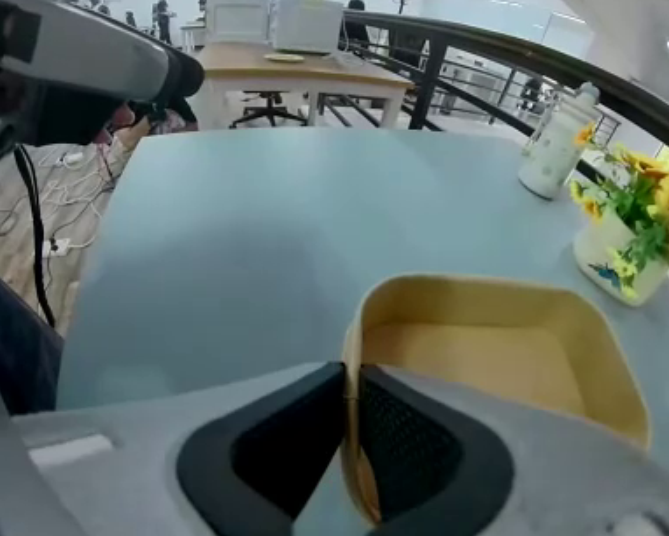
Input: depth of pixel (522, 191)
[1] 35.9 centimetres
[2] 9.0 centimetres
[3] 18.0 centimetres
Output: [1]
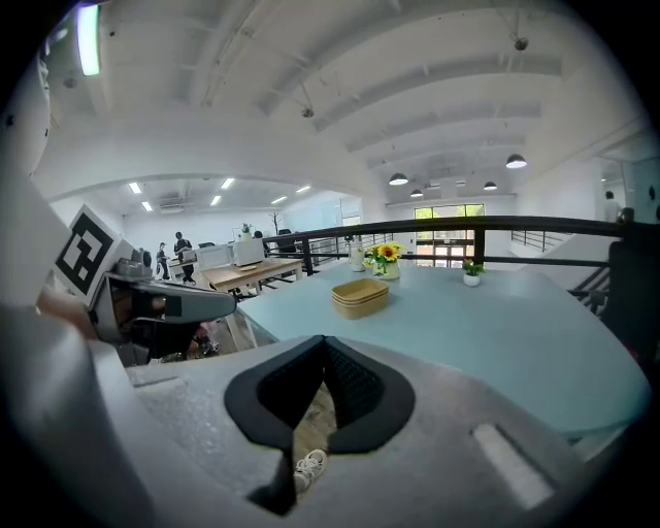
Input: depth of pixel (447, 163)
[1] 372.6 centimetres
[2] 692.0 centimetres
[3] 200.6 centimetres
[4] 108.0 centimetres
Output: [1]
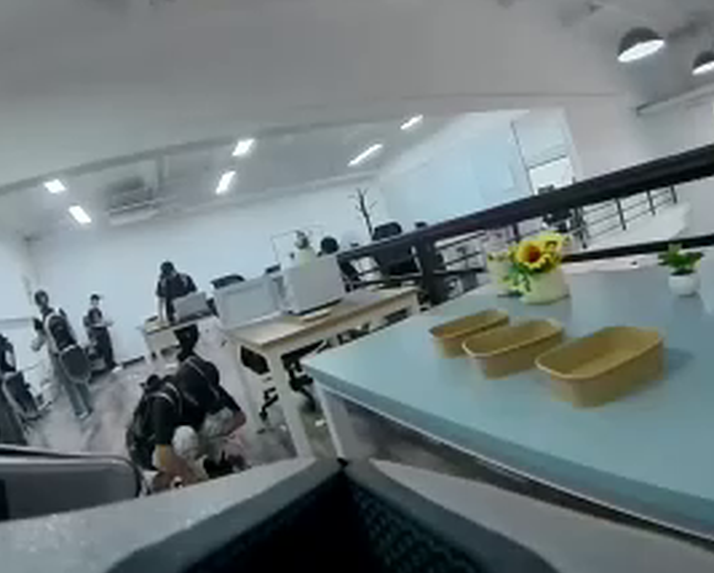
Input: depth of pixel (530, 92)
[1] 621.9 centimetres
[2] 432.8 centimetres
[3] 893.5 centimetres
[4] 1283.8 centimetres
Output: [2]
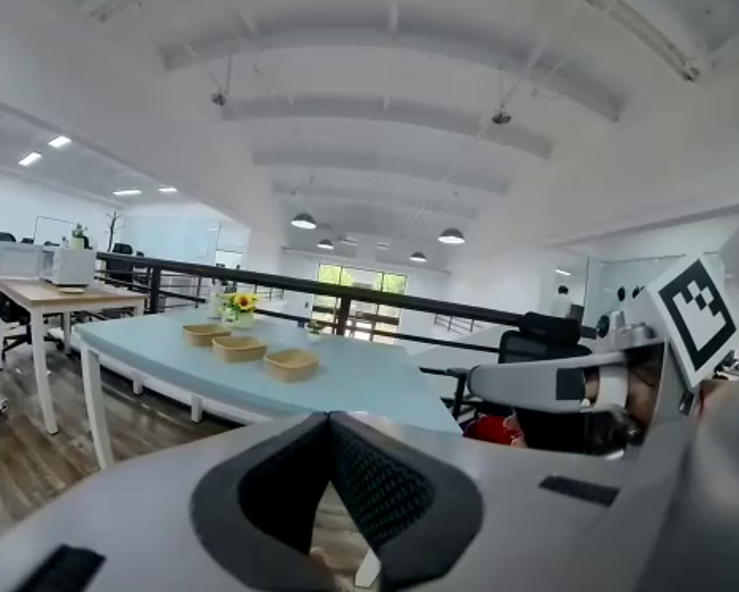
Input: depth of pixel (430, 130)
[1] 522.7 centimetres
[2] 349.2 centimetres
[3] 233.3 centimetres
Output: [2]
